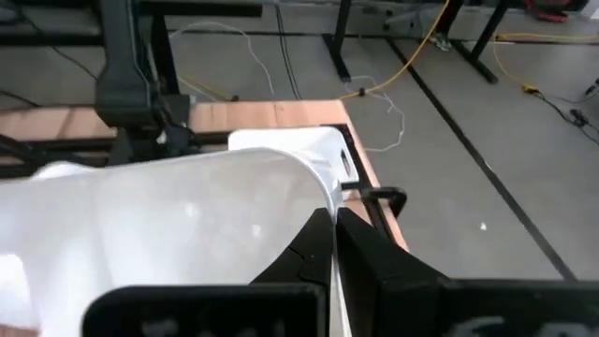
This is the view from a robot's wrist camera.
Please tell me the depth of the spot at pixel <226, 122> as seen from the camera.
62.4 centimeters
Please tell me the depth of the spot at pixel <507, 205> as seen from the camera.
172.8 centimeters
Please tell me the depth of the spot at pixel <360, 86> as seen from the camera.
227.5 centimeters
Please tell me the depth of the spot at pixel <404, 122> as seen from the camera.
208.4 centimeters
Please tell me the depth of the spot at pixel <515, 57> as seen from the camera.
302.5 centimeters
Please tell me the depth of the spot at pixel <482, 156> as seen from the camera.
198.2 centimeters
